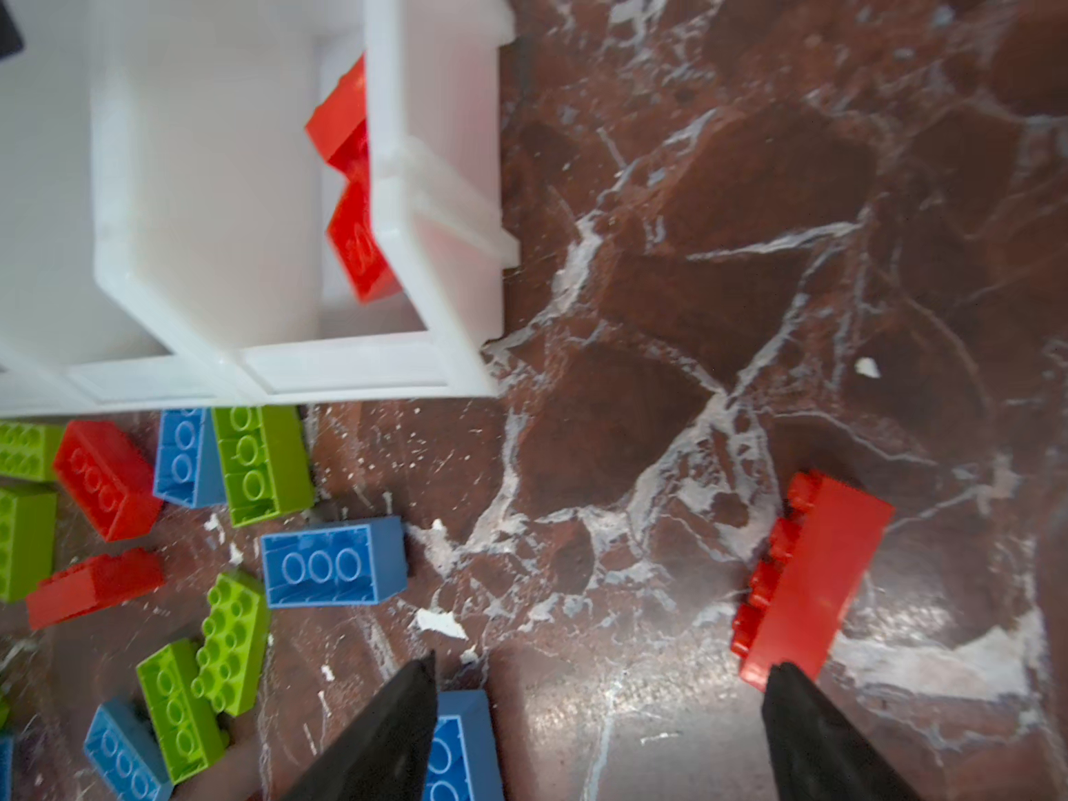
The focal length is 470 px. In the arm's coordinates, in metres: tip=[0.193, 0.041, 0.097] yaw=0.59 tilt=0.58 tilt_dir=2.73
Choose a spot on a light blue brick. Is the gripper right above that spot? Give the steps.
Light blue brick: at (337, 564)
Going straight down, the gripper lands at: (666, 557)
Offset right in the picture ≈ -0.140 m
Offset up in the picture ≈ -0.007 m
Picture right, in the arm's axes = (cos(yaw), sin(yaw)) = (cos(0.59), sin(0.59)) = (0.831, 0.556)
Picture up, in the arm's axes = (-sin(yaw), cos(yaw)) = (-0.556, 0.831)
Move = offset right × picture right + offset up × picture up = -0.140 × (0.831, 0.556) + (-0.007) × (-0.556, 0.831) = (-0.112, -0.084) m
New position = tip + move = (0.193, 0.041) + (-0.112, -0.084) = (0.081, -0.043) m
Distance to move = √((-0.112)² + (-0.084)²) = 0.140 m
Lined up (within 0.02 m)? 0.140 ≥ 0.02, so no
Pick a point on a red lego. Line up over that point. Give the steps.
Red lego: at (806, 578)
Going straight down, the gripper lands at: (666, 557)
Offset right in the picture ≈ 0.047 m
Offset up in the picture ≈ 0.006 m (as if seen from straight overhead; perspective puts the point's pixel below the landing spot)
Picture right, in the arm's axes = (cos(yaw), sin(yaw)) = (cos(0.59), sin(0.59)) = (0.831, 0.556)
Picture up, in the arm's axes = (-sin(yaw), cos(yaw)) = (-0.556, 0.831)
Move = offset right × picture right + offset up × picture up = 0.047 × (0.831, 0.556) + 0.006 × (-0.556, 0.831) = (0.036, 0.031) m
New position = tip + move = (0.193, 0.041) + (0.036, 0.031) = (0.229, 0.072) m
Distance to move = √(0.036² + 0.031²) = 0.048 m
Lined up to begin with (within 0.02 m)? 0.048 ≥ 0.02, so no
